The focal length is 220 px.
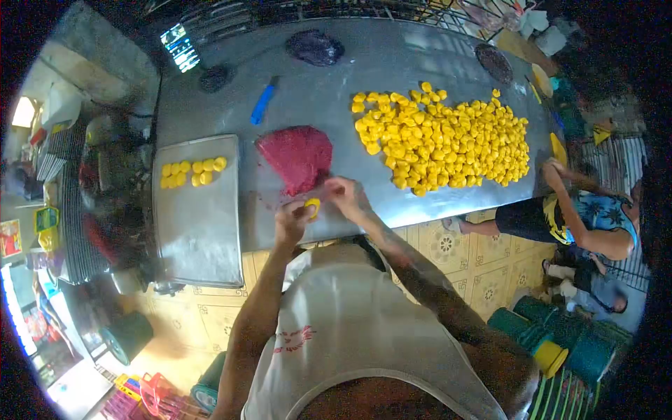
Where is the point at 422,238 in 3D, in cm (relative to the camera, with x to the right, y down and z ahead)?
(66.8, 17.4, 140.2)

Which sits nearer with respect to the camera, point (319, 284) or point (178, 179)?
point (319, 284)

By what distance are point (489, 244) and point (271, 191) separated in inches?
67.82

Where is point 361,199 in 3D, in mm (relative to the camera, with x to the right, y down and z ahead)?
(78, -32, 484)

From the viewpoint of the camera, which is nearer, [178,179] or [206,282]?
[178,179]

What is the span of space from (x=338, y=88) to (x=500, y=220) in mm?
1080

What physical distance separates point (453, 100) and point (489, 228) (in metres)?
1.341

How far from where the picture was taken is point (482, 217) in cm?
139.4

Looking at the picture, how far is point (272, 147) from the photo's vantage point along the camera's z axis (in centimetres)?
57.2

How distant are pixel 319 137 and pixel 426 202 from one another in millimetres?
375

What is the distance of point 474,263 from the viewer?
1.401 m

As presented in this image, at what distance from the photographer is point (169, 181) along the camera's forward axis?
1.726 ft

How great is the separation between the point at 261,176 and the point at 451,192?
0.577 meters

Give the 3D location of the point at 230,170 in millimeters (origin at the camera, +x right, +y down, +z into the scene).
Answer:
(-271, -123, 555)

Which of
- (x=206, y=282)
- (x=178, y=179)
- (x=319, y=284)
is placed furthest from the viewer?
(x=206, y=282)

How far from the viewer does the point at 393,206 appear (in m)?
0.620

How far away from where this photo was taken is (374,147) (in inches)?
23.23

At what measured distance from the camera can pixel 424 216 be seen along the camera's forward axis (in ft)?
2.078

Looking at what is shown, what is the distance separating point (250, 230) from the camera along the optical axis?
0.592 metres

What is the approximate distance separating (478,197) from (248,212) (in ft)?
2.487

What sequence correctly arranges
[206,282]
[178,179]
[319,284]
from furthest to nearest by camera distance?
[206,282] → [178,179] → [319,284]

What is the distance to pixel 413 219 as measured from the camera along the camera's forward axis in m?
0.633

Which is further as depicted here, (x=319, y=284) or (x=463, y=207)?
(x=463, y=207)
